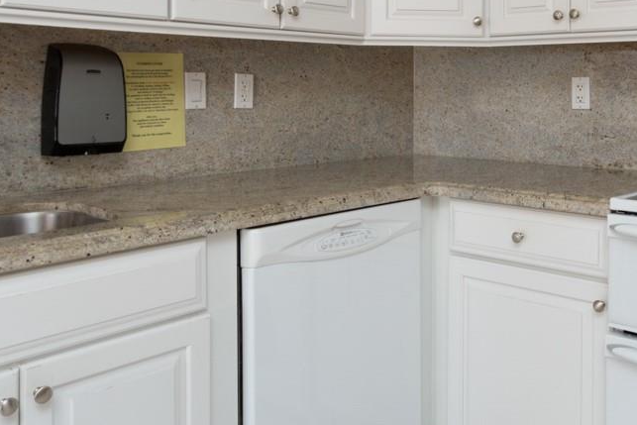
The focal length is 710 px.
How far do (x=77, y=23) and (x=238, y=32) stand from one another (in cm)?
42

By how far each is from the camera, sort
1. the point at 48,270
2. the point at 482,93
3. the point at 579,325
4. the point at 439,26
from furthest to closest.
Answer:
the point at 482,93
the point at 439,26
the point at 579,325
the point at 48,270

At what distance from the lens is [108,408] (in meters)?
1.58

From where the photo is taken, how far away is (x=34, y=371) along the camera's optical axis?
146cm

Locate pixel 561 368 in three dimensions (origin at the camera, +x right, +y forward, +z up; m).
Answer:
(0.66, 1.92, -0.42)

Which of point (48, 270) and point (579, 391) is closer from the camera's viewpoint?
point (48, 270)

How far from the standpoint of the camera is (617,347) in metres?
1.69

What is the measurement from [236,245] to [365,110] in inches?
44.6

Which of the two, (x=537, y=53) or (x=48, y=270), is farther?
(x=537, y=53)

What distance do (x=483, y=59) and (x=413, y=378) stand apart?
1.17 m

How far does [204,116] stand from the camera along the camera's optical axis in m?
2.29

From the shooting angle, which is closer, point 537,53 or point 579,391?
point 579,391

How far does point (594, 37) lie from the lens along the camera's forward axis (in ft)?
6.38

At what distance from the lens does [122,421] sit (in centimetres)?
160

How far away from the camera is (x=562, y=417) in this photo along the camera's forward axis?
76.8 inches

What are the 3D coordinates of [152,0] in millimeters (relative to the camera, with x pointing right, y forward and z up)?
(-396, 1777, 523)

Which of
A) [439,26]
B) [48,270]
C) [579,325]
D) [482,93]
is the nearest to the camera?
[48,270]

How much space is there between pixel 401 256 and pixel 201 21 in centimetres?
85

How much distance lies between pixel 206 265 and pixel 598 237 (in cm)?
96

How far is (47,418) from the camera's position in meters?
1.50

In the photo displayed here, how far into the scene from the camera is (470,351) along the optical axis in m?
2.15

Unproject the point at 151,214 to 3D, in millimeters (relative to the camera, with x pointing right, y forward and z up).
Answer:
(-350, 1678, 8)

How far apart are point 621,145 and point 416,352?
0.93 m
